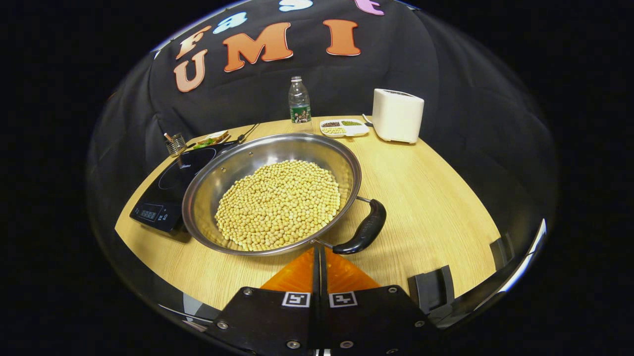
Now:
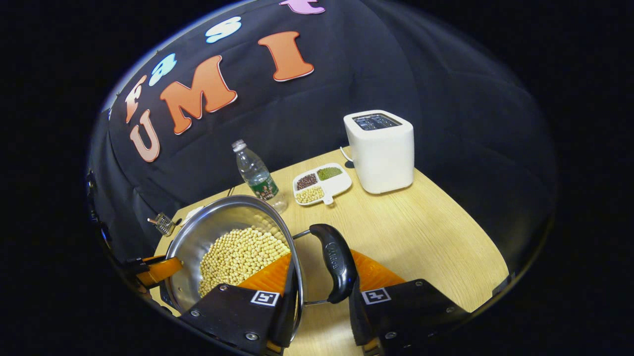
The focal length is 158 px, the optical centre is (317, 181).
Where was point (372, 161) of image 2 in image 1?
[390, 116]
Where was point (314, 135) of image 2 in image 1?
[344, 100]
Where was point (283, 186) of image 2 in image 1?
[311, 125]
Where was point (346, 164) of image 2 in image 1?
[366, 123]
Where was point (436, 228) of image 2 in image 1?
[429, 168]
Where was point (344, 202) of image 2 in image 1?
[361, 141]
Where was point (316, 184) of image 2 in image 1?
[339, 126]
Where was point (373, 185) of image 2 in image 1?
[386, 133]
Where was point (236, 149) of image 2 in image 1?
[293, 80]
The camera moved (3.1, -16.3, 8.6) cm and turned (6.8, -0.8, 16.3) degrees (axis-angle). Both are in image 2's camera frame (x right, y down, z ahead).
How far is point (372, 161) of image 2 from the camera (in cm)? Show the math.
In image 1: (390, 116)
Lens distortion: too large to triangulate
Depth ≈ 28.0 cm
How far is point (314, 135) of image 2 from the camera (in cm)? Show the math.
In image 1: (344, 100)
Lens distortion: too large to triangulate
Depth ≈ 61.6 cm
